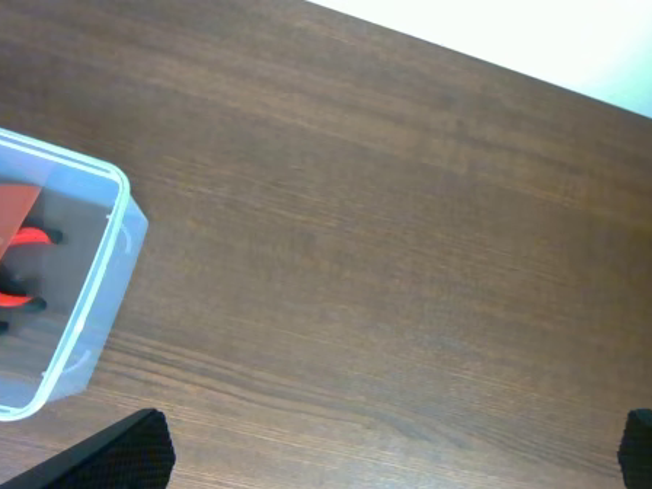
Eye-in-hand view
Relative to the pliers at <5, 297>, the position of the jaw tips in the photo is lower.
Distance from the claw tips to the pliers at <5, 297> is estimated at 413 mm.
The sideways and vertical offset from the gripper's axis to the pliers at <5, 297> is 308 mm left and 110 mm down.
